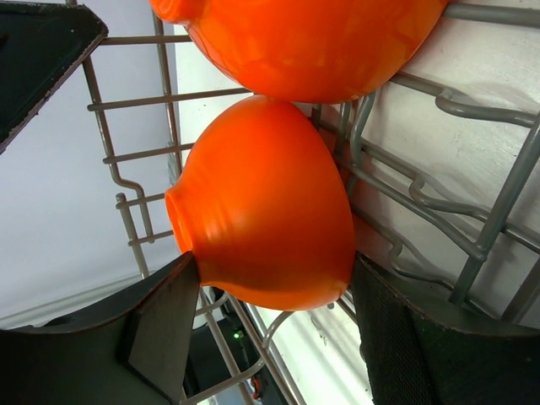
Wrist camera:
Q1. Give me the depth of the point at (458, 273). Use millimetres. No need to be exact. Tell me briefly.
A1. Estimated at 108 mm.

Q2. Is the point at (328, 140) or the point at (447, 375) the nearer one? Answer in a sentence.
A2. The point at (447, 375) is in front.

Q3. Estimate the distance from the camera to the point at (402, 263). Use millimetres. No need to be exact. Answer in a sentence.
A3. I'd say 130 mm.

